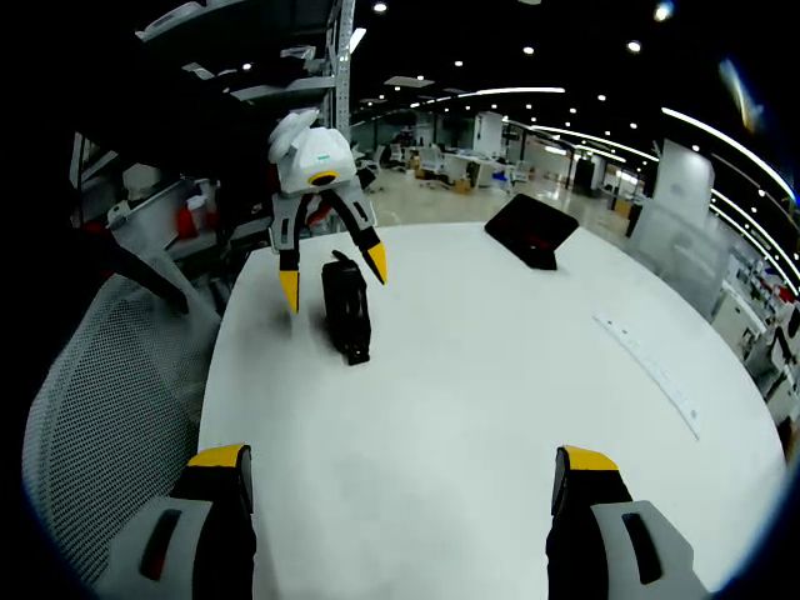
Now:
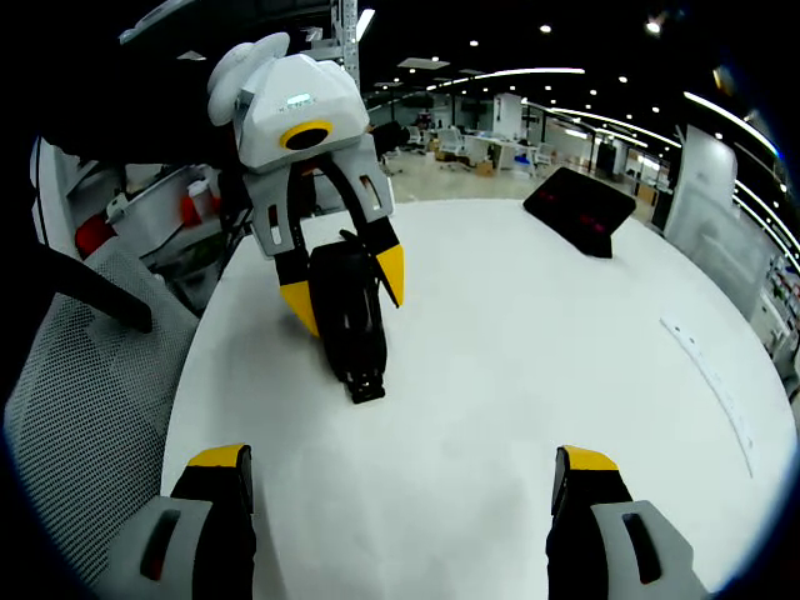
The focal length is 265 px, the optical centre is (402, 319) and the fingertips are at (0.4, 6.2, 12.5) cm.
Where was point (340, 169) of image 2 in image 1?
[340, 197]
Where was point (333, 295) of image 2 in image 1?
[339, 292]
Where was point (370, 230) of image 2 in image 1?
[362, 236]
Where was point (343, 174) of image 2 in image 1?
[341, 201]
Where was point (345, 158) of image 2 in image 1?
[342, 191]
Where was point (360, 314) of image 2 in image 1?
[356, 304]
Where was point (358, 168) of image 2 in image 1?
[351, 197]
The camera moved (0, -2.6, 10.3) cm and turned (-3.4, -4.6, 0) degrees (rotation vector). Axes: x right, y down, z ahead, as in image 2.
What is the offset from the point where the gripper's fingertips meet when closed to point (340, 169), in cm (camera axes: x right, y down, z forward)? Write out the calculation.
Same point in image 1: (340, 197)
Lens distortion: too large to triangulate
Depth by eye ≈ 15.1 cm
Right of the camera ≈ -4.0 cm
Down from the camera ≈ -9.8 cm
Offset = (right, down, depth) − fingertips = (-4.0, -9.8, 15.1) − (0.4, 6.2, 12.5) = (-4.4, -16.0, 2.6) cm
Would the fingertips close on that exact spot? no
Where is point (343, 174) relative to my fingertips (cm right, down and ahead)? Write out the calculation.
Same point in image 1: (341, 201)
Lens distortion: too large to triangulate
Depth by eye ≈ 15.3 cm
Right of the camera ≈ -3.9 cm
Down from the camera ≈ -9.5 cm
Offset = (right, down, depth) − fingertips = (-3.9, -9.5, 15.3) − (0.4, 6.2, 12.5) = (-4.3, -15.7, 2.8) cm
Would the fingertips close on that exact spot? no
